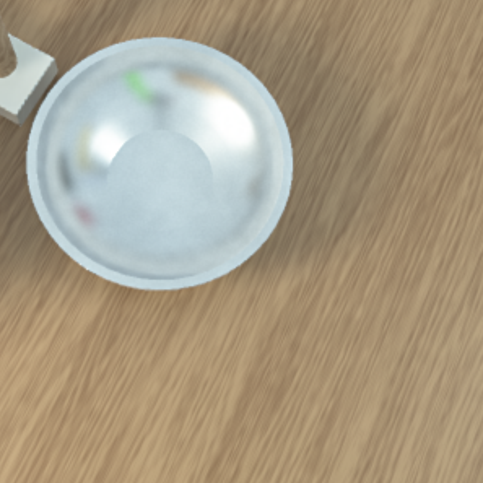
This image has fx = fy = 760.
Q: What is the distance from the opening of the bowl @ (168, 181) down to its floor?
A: 0.031 m
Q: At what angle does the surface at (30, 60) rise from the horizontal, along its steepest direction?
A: 0°
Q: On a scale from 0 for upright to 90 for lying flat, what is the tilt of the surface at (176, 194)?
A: 90°
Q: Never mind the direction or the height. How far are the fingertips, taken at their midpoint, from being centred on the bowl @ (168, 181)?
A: 0.128 m
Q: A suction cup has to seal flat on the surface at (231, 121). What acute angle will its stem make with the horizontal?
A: 53°
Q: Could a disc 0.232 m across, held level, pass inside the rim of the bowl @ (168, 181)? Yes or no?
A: No
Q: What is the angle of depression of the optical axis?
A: 76°
